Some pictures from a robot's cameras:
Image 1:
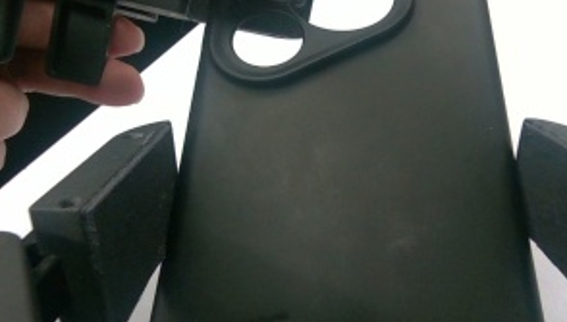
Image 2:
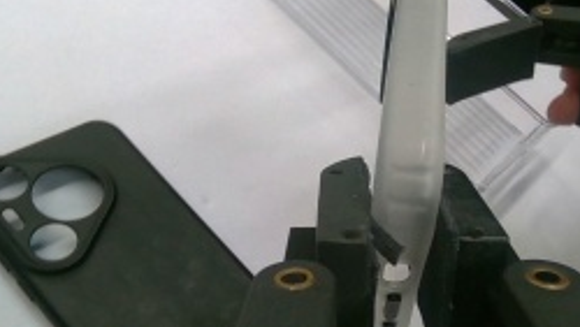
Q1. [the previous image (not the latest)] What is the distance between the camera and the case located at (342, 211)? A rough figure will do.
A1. That's 81 millimetres.

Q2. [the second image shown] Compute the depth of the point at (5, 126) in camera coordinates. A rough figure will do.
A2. Its depth is about 258 millimetres.

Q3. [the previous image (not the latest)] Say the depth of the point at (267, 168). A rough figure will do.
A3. The point at (267, 168) sits about 85 millimetres away.

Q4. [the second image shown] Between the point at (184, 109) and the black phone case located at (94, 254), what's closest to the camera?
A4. The nearer one is the black phone case located at (94, 254).

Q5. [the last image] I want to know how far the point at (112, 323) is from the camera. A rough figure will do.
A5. Looks like 206 millimetres.

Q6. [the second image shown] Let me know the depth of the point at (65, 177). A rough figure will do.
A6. It's about 243 millimetres away.

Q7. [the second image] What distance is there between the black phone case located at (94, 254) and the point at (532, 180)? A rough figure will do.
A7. Just about 299 millimetres.

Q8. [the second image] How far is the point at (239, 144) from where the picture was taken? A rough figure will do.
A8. Somewhere near 296 millimetres.

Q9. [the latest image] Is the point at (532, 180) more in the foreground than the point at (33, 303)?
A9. No.

